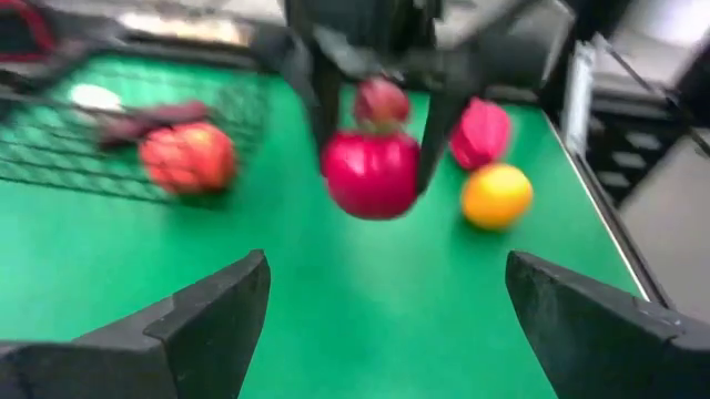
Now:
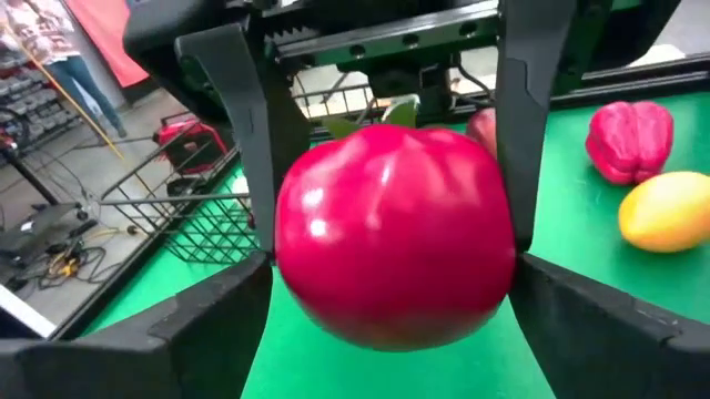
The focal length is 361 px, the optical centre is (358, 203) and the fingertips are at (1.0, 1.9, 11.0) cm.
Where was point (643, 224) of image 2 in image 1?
[479, 206]
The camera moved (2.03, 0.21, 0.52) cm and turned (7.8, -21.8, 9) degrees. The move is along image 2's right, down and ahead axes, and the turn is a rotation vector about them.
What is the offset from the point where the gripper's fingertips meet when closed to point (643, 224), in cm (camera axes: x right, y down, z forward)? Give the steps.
Same point in image 1: (479, 206)
Lens distortion: small, but there's too little parallax to triangulate reliably
Depth ~ 26.4 cm
Right of the camera ~ 21.2 cm
Down from the camera ~ 1.6 cm
From the fingertips = (right, down, depth) - fingertips = (21.2, 1.6, 26.4) - (1.0, 1.9, 11.0) = (20.2, -0.3, 15.4) cm
Between the fingers? no
